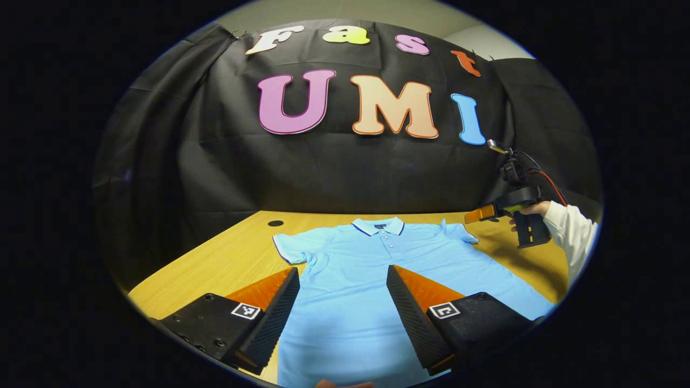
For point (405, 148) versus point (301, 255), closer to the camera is point (301, 255).
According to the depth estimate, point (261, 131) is 0.553 m from the camera.
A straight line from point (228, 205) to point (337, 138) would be 0.525 m long.
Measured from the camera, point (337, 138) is 0.571 m away.
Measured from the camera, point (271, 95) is 0.514 m away.
